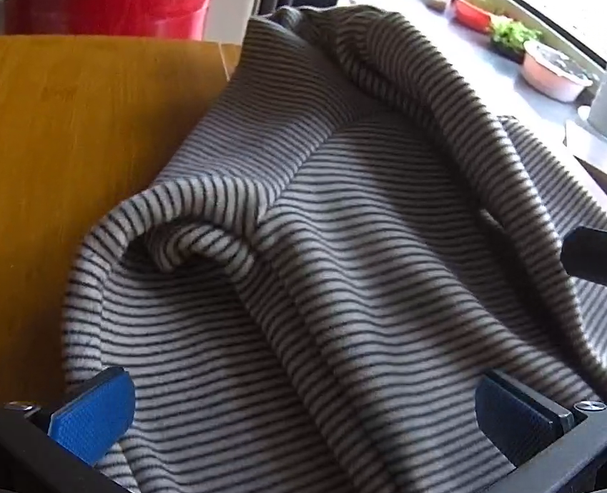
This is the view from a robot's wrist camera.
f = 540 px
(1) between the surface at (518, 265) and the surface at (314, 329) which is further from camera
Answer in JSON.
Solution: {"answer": "surface at (518, 265)"}
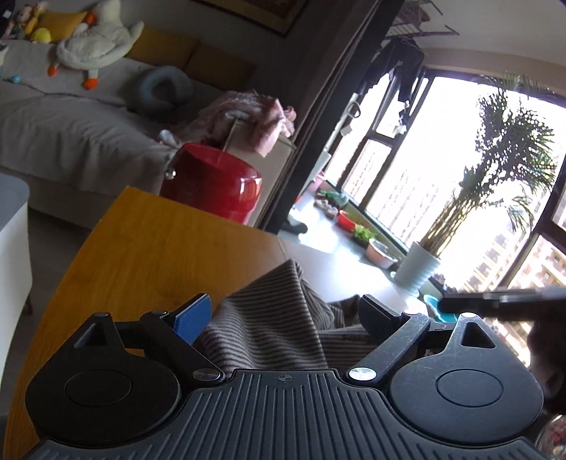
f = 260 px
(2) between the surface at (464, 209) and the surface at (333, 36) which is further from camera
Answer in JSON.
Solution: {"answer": "surface at (464, 209)"}
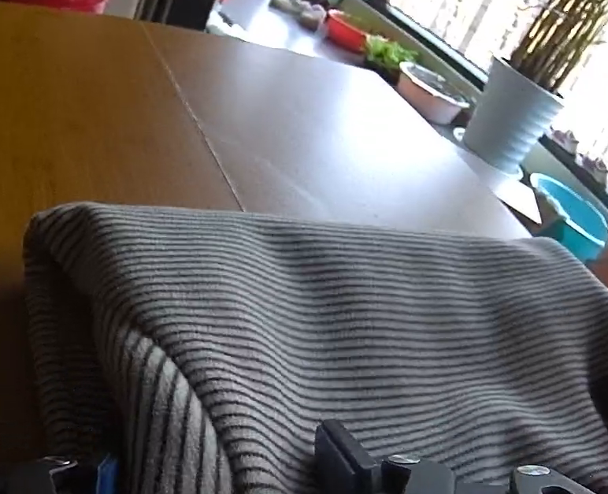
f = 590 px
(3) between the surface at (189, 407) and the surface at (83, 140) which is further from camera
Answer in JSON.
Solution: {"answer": "surface at (83, 140)"}
